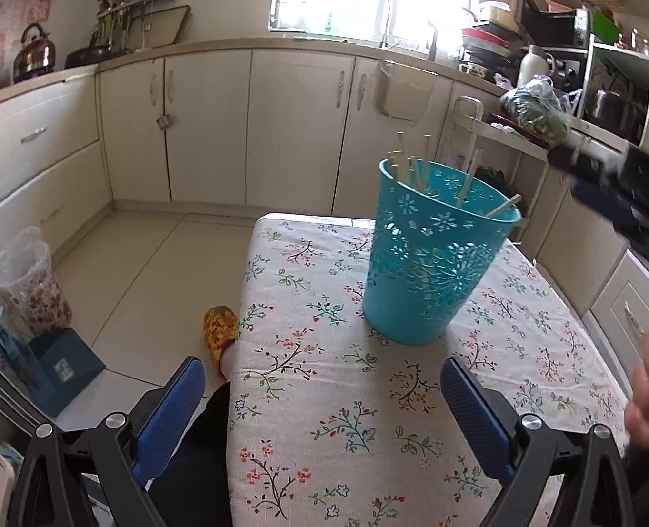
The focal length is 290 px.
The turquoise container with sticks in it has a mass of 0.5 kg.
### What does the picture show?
A kitchen with cream cabinets, where a turquoise perforated container holding wooden sticks stands on a flower-patterned cloth between dark gripper jaws.

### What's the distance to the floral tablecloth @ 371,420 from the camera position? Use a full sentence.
Looking through the camera, the floral tablecloth @ 371,420 is about 216mm away.

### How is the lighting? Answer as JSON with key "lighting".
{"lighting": "bright, with an overexposed window at the top"}

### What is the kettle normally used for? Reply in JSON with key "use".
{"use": "boiling water"}

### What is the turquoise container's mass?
0.5 kg

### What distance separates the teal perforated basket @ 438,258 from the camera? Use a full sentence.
From where the picture was taken, the teal perforated basket @ 438,258 is about 218mm away.

